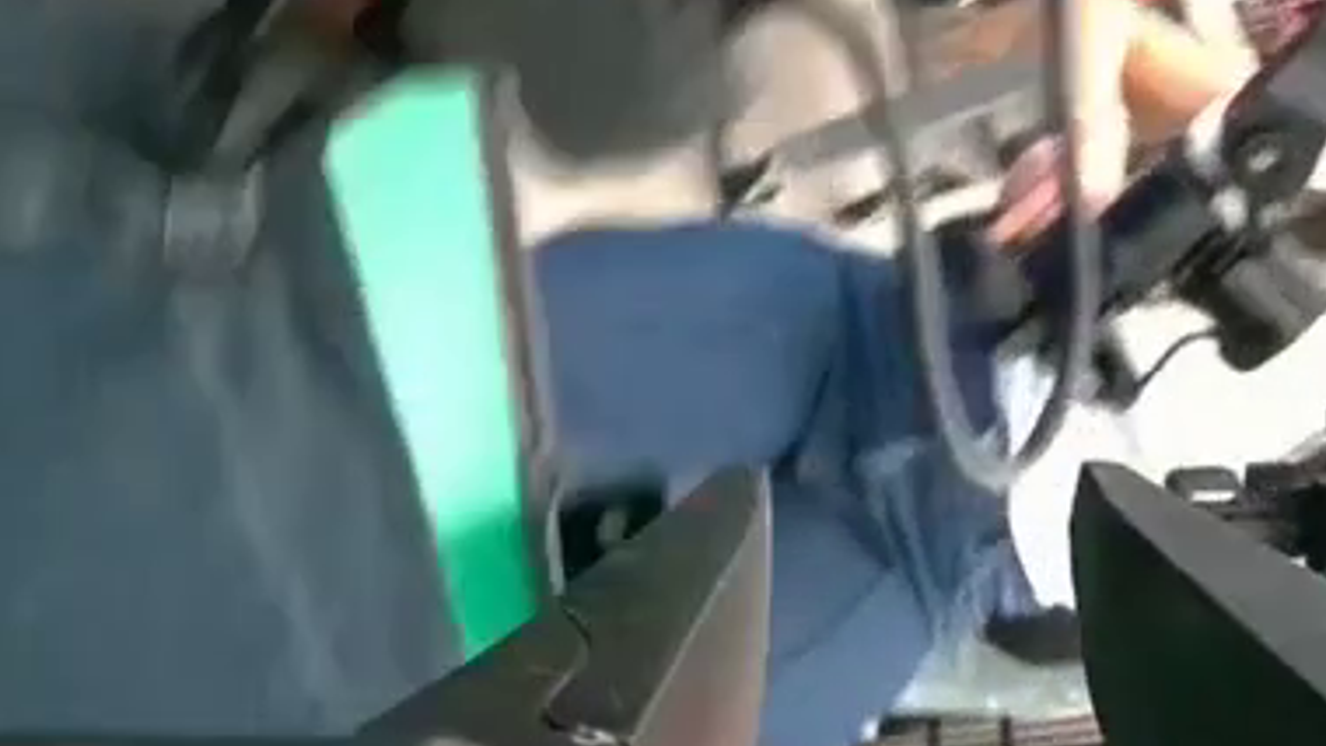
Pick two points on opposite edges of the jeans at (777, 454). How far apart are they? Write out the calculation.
Real size ≈ 37.0 cm
Endpoints: (654, 233), (904, 683)
Size in the image = √((904 - 654)² + (683 - 233)²) = 515 px
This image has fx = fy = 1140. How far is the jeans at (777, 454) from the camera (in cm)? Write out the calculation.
Depth = focal length · real size / size in the image = 1140 · 37.0 / 515 = 81.9 cm
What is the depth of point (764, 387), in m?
0.797
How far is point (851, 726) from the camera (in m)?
0.777
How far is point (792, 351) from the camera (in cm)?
81.8
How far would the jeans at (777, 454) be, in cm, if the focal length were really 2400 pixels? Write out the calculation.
Depth = focal length · real size / size in the image = 2400 · 37.0 / 515 = 172.4 cm
